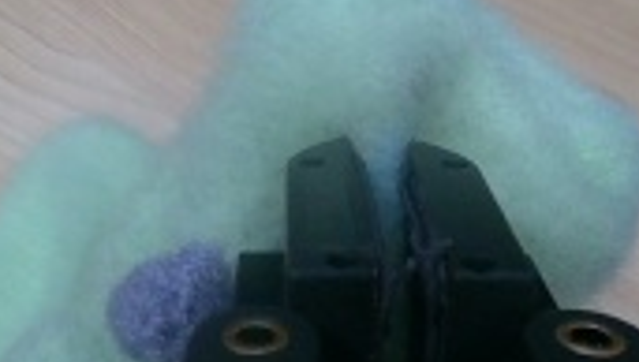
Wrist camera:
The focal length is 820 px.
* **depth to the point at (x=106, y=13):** 0.284m
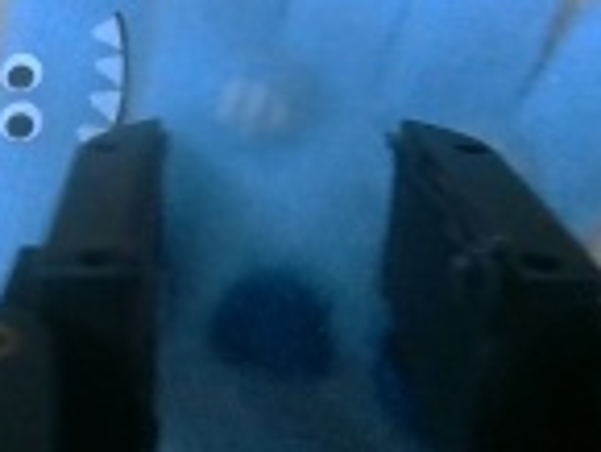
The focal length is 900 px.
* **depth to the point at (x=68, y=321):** 0.070m
